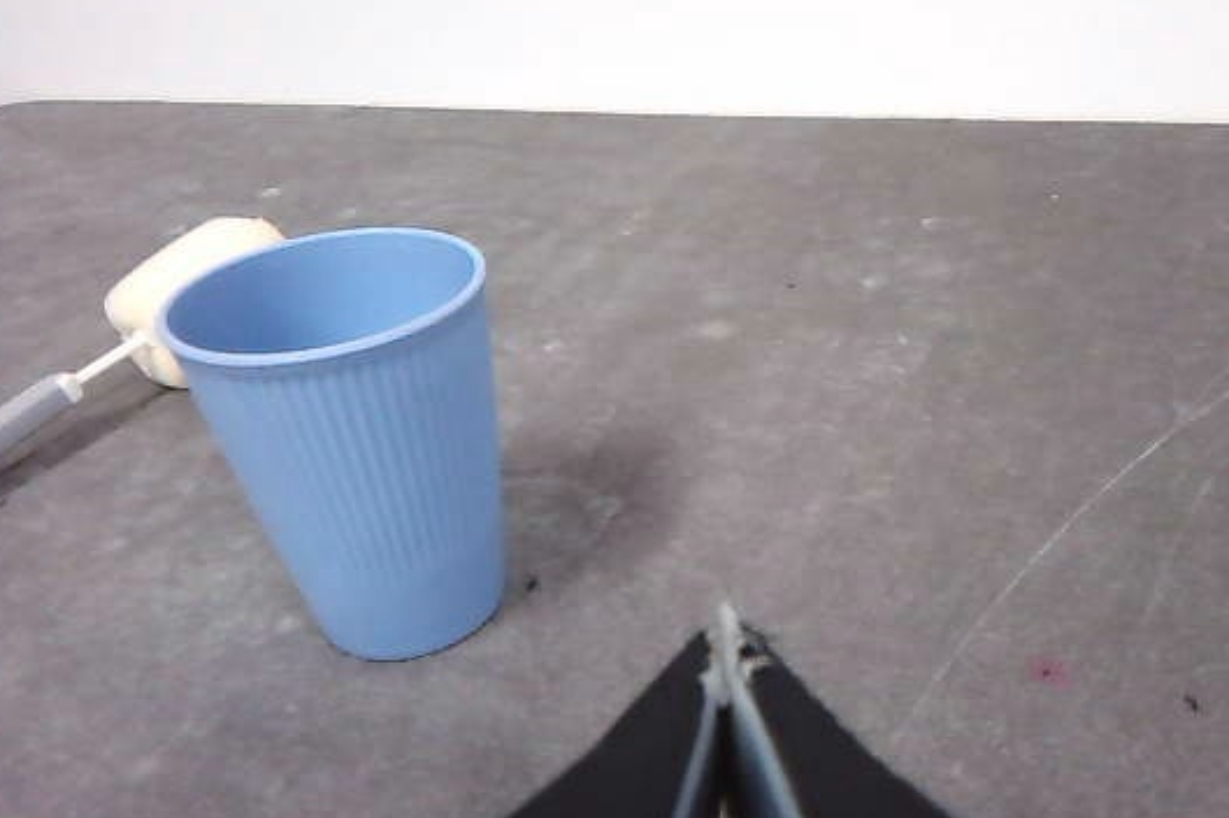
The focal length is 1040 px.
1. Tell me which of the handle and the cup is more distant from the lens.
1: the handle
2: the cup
1
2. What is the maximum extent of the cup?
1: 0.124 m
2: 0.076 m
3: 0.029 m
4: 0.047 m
1
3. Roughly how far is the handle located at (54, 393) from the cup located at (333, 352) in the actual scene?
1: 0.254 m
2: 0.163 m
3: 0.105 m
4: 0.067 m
1
